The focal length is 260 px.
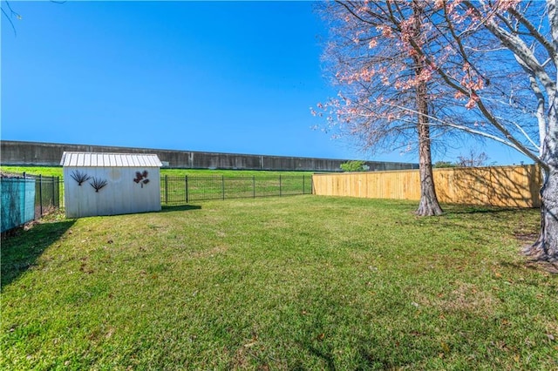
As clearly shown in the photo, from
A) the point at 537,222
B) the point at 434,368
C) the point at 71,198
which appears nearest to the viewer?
the point at 434,368

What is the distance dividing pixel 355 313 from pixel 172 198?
14.7 m

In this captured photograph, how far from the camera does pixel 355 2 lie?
4484mm

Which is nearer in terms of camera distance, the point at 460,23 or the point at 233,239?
the point at 460,23

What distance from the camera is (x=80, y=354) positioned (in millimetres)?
2002

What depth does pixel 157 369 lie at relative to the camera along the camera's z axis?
185 cm

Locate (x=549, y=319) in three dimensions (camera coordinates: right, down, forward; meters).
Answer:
(2.52, 1.24, 2.39)

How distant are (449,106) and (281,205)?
287 inches

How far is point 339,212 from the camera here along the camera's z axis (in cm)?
920

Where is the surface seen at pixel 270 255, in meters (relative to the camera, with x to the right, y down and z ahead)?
(-0.14, 1.18, 4.34)

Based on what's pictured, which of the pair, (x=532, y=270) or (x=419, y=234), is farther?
(x=419, y=234)

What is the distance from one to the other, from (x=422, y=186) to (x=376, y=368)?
25.7ft

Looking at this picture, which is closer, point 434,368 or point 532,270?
point 434,368

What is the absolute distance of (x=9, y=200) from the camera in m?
5.39

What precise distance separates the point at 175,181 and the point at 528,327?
726 inches

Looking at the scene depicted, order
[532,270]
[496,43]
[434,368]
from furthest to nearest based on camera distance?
[496,43], [532,270], [434,368]

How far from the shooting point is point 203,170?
2561 cm

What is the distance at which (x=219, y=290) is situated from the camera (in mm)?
3047

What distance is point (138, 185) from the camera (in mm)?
10648

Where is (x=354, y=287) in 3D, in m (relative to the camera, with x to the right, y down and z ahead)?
(0.91, 1.23, 3.10)

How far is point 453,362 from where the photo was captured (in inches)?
74.3

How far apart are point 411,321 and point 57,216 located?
11.5m

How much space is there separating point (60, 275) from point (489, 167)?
1380 centimetres
